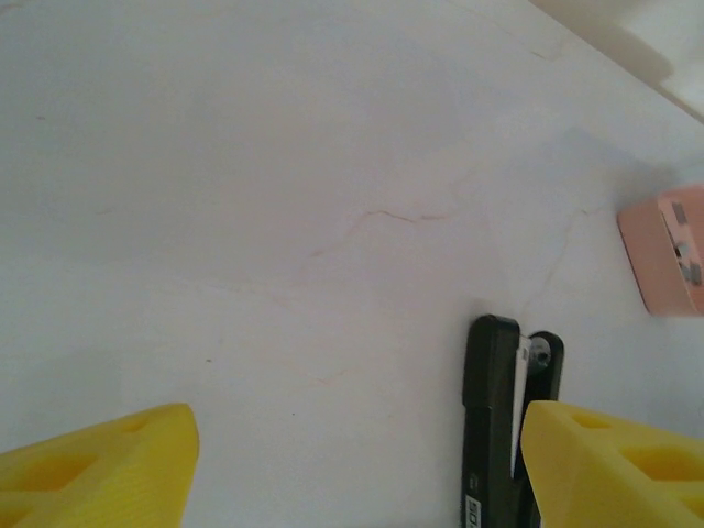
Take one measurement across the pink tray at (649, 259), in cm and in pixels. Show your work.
Real size ≈ 12.2 cm
Edges: (660, 194), (660, 315)
Apparent size = 315 - 194 = 121 px
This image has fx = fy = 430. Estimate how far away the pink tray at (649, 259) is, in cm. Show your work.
Distance from the camera = focal length × real size / apparent size = 430 × 12.2 / 121 = 43.4 cm
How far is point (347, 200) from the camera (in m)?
0.279
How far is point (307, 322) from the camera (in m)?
0.247
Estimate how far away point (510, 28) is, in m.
0.427
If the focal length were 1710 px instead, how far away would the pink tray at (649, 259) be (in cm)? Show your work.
Distance from the camera = focal length × real size / apparent size = 1710 × 12.2 / 121 = 172.4 cm
